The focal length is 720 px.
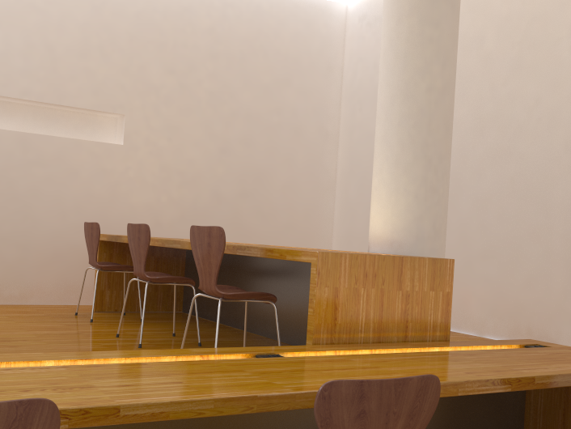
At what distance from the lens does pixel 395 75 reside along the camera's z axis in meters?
3.85

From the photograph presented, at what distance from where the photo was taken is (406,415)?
1.79 metres

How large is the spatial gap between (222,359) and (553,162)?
346 cm

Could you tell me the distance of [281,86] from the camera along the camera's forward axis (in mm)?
7050

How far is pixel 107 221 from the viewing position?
619 centimetres

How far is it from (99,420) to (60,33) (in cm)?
494

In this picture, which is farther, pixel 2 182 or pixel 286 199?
pixel 286 199

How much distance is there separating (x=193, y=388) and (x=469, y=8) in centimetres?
482

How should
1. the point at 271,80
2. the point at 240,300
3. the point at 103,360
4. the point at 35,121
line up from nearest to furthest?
the point at 103,360, the point at 240,300, the point at 35,121, the point at 271,80

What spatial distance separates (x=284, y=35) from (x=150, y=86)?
1.49 meters

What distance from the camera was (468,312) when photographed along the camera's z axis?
5.61m

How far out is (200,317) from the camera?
567cm

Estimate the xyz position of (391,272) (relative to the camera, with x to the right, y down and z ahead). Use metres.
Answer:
(0.46, 0.25, 3.11)

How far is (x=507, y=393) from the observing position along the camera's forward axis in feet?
11.2

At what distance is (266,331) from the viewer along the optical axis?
15.5ft

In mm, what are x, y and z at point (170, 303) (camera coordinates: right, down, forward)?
(-946, 736, 5923)

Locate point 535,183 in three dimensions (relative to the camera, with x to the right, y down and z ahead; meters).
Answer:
(1.81, -0.23, 5.14)

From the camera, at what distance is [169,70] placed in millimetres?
6474

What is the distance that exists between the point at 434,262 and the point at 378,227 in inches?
26.0

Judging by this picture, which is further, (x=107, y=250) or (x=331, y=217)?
(x=331, y=217)

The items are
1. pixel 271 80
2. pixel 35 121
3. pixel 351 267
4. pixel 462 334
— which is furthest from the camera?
pixel 271 80

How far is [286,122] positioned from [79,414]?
18.4 ft

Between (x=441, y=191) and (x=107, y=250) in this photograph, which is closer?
(x=441, y=191)
